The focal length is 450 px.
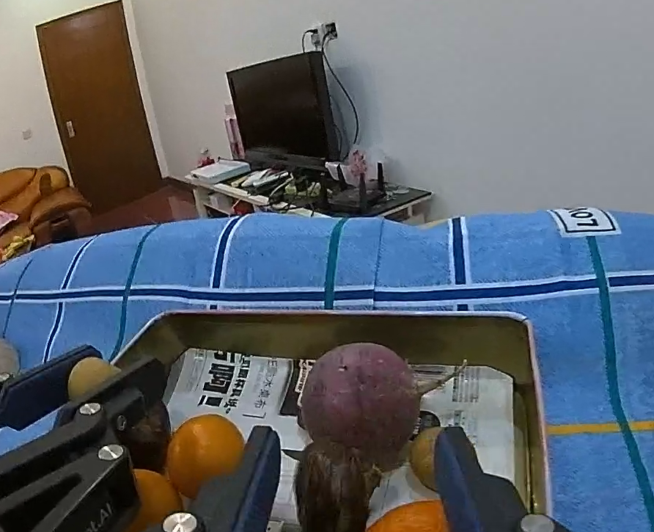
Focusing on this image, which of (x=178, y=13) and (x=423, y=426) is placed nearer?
(x=423, y=426)

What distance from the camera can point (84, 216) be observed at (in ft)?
9.952

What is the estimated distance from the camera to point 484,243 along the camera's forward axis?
0.798ft

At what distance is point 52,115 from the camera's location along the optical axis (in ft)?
11.614

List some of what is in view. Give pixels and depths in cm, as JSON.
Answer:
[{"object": "brown fruit", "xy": [336, 494], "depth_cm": 13.2}]

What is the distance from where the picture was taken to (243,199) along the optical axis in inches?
75.24

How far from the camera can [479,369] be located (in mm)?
212

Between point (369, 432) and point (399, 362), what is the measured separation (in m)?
0.032

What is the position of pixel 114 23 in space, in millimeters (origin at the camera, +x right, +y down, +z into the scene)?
(-2087, -2425, 3612)

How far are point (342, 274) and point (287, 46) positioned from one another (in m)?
1.939

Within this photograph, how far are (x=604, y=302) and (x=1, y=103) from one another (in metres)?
4.641

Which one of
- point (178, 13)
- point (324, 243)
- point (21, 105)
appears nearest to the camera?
point (324, 243)

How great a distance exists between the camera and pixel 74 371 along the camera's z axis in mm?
152

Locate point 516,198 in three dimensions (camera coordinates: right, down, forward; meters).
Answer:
(0.560, -0.213, 1.258)

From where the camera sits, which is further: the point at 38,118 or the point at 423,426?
the point at 38,118

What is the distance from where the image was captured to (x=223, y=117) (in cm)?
273.4

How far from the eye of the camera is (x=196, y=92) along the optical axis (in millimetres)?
2966

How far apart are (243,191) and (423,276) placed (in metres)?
1.795
